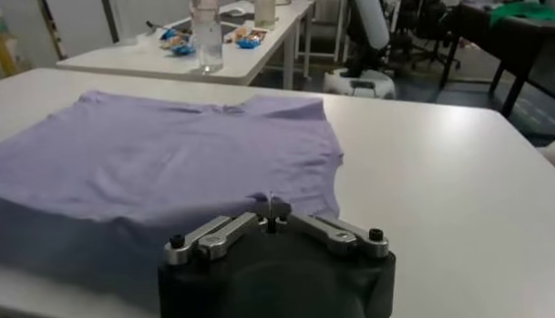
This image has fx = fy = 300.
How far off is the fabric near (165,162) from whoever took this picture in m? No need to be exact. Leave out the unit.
0.5

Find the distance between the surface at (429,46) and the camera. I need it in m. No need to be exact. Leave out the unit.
3.6

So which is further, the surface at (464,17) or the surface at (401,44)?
surface at (401,44)

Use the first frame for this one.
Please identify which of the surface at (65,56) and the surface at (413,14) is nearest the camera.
surface at (65,56)

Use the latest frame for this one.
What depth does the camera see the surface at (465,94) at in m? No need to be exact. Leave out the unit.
2.9

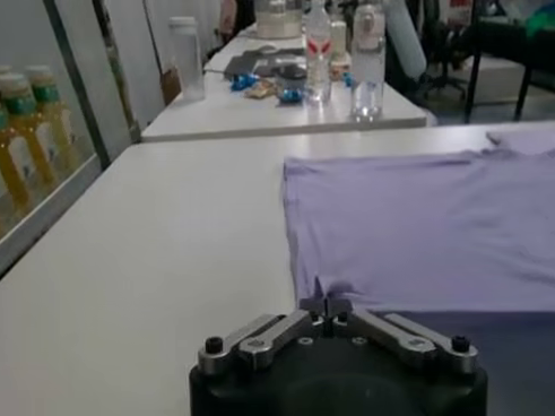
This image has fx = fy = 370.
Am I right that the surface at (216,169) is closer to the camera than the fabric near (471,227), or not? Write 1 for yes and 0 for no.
0

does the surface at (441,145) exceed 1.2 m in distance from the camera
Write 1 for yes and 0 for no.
0

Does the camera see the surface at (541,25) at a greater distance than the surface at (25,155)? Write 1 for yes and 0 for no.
1

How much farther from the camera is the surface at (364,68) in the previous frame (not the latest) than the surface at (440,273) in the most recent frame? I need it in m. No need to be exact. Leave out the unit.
2.1

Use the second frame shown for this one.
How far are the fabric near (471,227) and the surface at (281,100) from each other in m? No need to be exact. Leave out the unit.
0.6

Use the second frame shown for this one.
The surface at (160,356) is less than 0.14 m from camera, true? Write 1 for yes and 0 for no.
0

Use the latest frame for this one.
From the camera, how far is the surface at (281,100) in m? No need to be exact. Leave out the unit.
0.9

